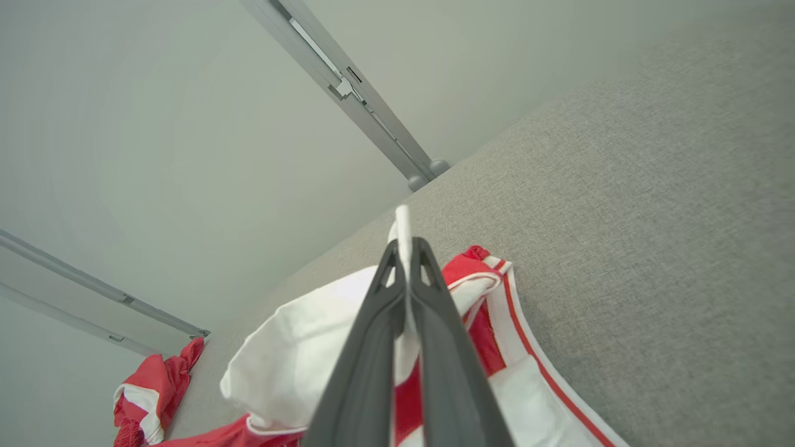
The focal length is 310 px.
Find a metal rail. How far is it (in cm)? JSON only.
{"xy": [372, 118], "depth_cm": 61.6}
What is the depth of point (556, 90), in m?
0.57
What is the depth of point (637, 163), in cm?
20.5
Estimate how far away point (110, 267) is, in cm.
86.3
